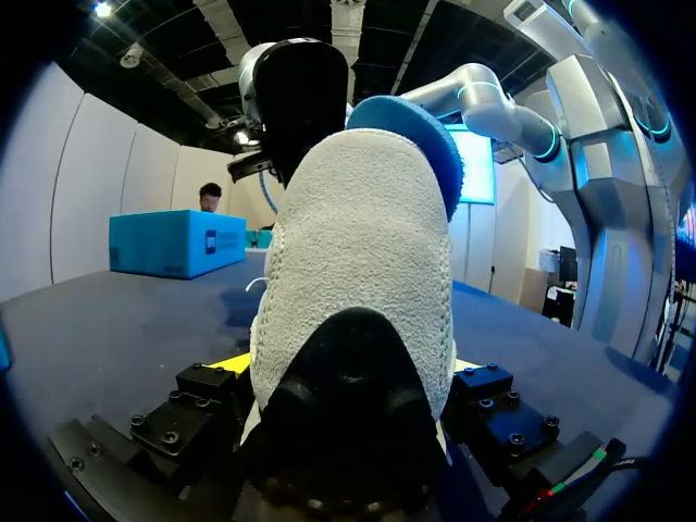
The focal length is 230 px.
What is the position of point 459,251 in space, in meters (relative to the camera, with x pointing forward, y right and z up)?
(2.123, 1.142, 0.149)

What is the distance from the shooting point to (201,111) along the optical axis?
10.178 ft

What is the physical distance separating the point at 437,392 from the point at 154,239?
540 mm

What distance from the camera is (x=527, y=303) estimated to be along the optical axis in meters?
2.275

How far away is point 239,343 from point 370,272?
16.8 cm

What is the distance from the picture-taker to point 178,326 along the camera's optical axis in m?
0.191

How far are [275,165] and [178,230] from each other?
35.0 centimetres

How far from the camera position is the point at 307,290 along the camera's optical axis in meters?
0.075

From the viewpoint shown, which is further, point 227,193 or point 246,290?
point 227,193

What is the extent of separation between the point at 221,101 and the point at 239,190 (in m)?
2.497

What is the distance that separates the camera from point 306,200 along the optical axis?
87 mm

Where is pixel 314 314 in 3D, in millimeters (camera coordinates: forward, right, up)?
(71, -10, -15)

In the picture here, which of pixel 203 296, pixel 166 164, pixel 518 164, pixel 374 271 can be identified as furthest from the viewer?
pixel 518 164

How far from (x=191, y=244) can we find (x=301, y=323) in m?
0.441

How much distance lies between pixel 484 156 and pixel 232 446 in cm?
190.6

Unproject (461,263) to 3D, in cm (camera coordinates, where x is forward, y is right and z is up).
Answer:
(207.3, 113.9, 2.8)

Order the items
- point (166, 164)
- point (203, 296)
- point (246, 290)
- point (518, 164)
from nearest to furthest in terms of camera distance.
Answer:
point (203, 296)
point (246, 290)
point (166, 164)
point (518, 164)

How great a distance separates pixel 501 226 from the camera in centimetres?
228.1

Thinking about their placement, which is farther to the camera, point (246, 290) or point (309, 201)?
point (246, 290)

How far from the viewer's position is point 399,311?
7.1 centimetres

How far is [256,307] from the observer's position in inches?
11.44

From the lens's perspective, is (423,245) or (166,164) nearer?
(423,245)

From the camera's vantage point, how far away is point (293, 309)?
74 millimetres
